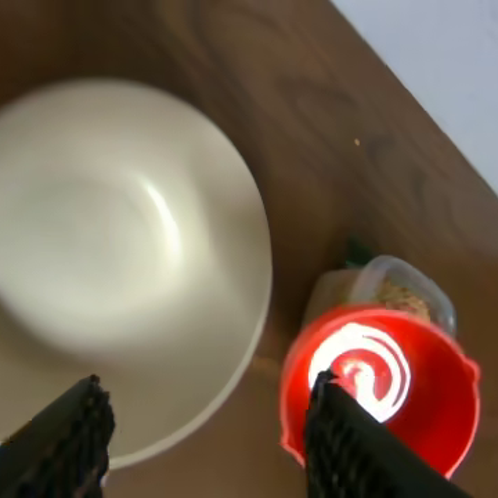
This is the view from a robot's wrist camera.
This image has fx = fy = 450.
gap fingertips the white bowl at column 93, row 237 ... 177 mm.
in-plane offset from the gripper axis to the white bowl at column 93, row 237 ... Left: 67 mm / down: 34 mm.
